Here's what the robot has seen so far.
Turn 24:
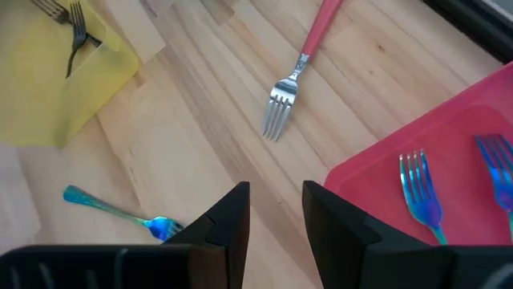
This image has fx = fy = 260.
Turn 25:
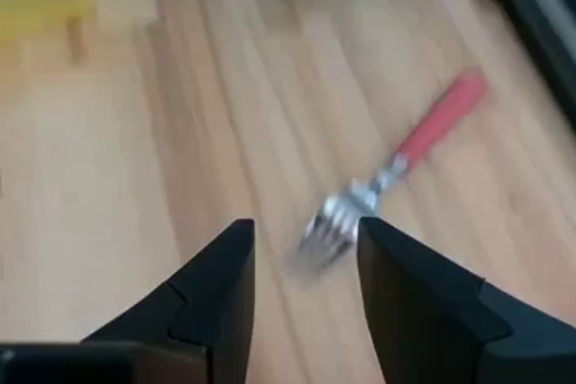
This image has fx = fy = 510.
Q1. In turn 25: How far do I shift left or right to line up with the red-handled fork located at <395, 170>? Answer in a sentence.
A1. The side-to-side move that centers the gripper on the red-handled fork located at <395, 170> is 2.7 inches right.

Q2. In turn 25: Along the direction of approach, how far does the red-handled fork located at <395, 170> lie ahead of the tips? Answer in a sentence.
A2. Along where the gripper points, the separation between its tips and the red-handled fork located at <395, 170> is 7.5 inches.

